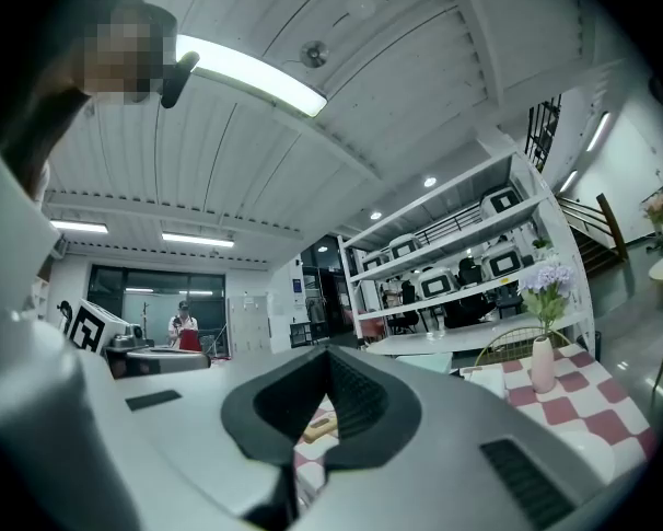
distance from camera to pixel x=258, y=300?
I'd estimate 4.05 metres.
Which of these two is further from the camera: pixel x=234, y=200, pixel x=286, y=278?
Pixel x=286, y=278.
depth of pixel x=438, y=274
Estimated at 1.26 metres.
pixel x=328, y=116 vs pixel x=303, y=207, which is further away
pixel x=303, y=207
